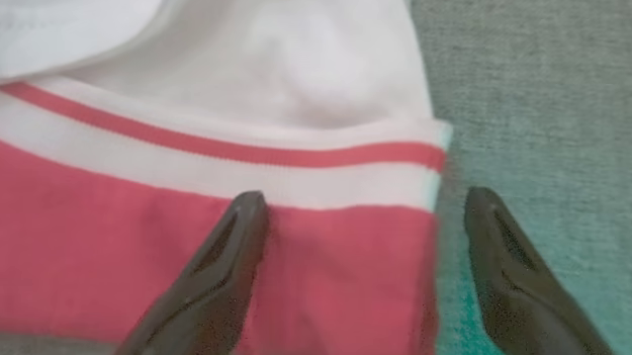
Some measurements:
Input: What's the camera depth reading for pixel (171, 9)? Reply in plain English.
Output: Somewhere near 10.7 cm.
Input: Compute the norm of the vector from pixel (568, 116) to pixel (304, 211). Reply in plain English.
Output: That's roughly 6.6 cm.
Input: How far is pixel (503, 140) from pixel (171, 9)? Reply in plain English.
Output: 7.9 cm
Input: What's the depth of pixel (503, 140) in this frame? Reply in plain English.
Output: 11.2 cm, roughly.
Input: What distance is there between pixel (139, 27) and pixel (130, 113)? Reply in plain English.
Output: They're about 1.9 cm apart.
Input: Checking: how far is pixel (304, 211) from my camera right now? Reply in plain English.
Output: I'd estimate 10.2 cm.
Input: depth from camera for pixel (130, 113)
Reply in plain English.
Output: Close to 11.5 cm.
